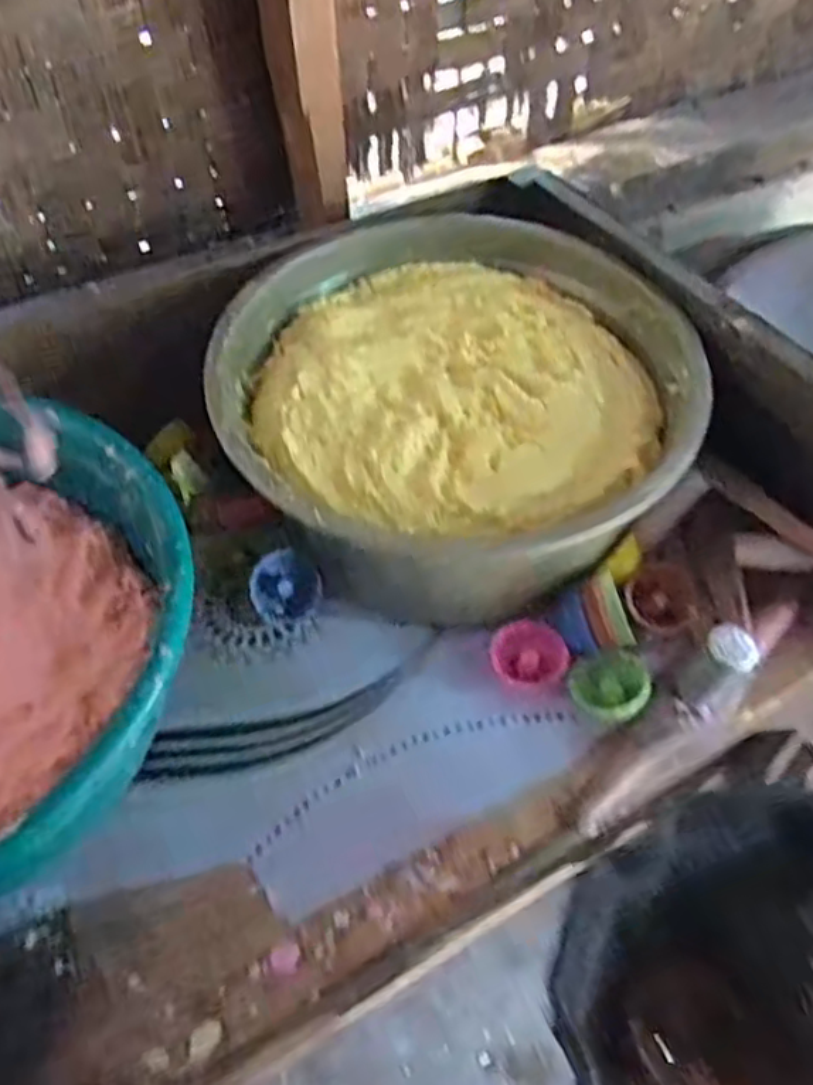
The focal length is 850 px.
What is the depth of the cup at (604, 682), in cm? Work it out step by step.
Opposite edges: (567, 686), (652, 686)
Physical size ≈ 6.9 cm
Size in pixels = 652 − 567 = 85 px
Depth = focal length × physical size ÷ size in pixels = 850 × 6.9 ÷ 85 = 69.0 cm
